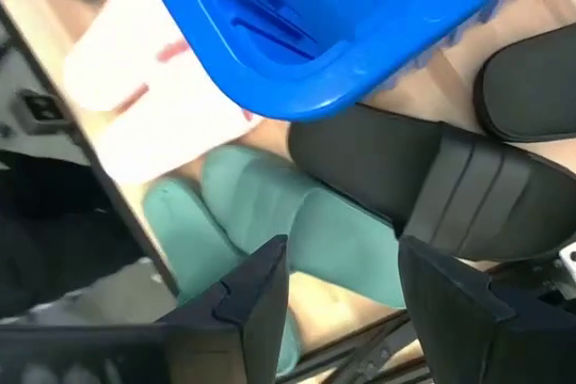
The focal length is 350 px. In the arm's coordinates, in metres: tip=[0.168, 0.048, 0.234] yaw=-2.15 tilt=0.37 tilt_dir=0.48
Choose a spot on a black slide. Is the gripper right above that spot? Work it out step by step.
Black slide: pixel (438, 181)
Where the gripper would land: (409, 167)
Gap right in the picture ≈ 0.026 m
Gap up in the picture ≈ -0.006 m
Picture right, in the arm's axes = (cos(yaw), sin(yaw)) = (cos(-2.15), sin(-2.15)) = (-0.547, -0.837)
Picture up, in the arm's axes = (-sin(yaw), cos(yaw)) = (0.837, -0.547)
Move = gap right × picture right + gap up × picture up = 0.026 × (-0.547, -0.837) + (-0.006) × (0.837, -0.547) = (-0.019, -0.018) m
New position = tip + move = (0.168, 0.048) + (-0.019, -0.018) = (0.149, 0.030) m
Distance to move = √((-0.019)² + (-0.018)²) = 0.026 m
Lined up (within 0.02 m)? 0.026 ≥ 0.02, so no
